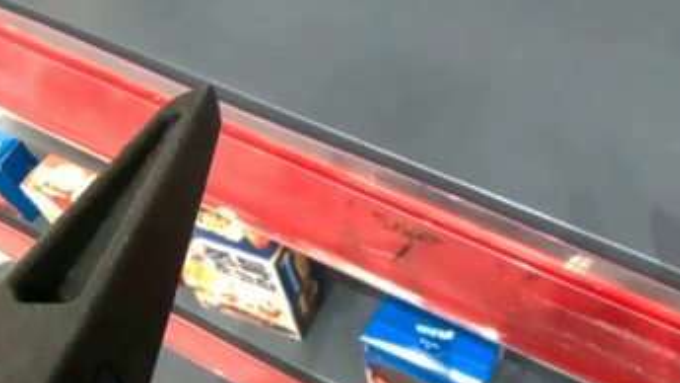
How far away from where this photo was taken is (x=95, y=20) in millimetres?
257

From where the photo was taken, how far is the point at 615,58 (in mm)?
243

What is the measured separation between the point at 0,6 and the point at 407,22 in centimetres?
15.9

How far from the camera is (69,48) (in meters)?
0.251

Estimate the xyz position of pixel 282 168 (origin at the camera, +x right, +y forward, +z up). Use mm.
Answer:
(-19, 230, 9)

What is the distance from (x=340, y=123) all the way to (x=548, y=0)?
10.8 cm

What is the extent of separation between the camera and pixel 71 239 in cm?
9.0

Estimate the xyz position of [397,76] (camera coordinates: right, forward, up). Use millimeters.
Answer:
(22, 240, 44)

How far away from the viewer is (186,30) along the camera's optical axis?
0.252m

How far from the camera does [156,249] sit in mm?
97

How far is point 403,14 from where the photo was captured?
10.01 inches

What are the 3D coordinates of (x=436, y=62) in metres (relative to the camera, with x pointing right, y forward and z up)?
(0.038, 0.243, 0.050)

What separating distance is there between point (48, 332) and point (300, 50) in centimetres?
18.4

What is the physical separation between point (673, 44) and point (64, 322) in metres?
0.249

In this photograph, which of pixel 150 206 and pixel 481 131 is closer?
pixel 150 206

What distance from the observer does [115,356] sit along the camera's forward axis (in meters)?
0.085

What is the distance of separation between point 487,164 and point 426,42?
59 millimetres

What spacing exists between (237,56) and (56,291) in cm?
17.0

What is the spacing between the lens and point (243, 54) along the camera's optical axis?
24.5cm
